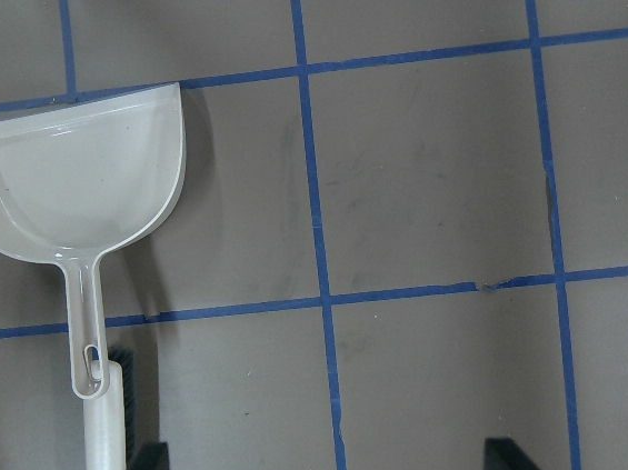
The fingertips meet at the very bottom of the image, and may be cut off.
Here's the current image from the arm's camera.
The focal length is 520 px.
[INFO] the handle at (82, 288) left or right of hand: left
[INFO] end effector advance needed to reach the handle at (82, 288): 0.31 meters
